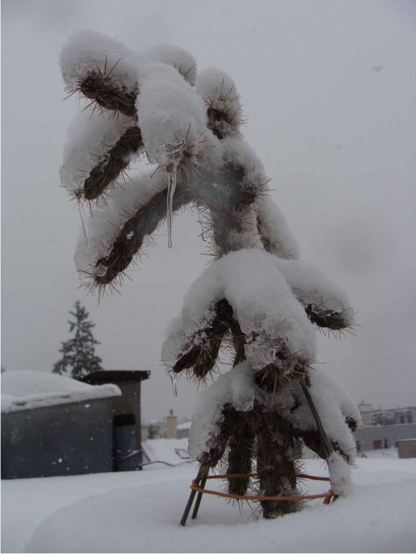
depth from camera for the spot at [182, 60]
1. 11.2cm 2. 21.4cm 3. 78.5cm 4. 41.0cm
3.
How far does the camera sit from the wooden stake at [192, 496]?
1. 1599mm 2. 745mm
2.
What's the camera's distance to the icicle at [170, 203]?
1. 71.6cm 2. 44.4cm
1.
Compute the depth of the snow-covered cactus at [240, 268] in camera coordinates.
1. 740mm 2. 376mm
1.
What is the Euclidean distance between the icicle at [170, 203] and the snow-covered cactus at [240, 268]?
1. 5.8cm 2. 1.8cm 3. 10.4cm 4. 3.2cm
3.
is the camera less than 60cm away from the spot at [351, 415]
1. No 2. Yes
1.
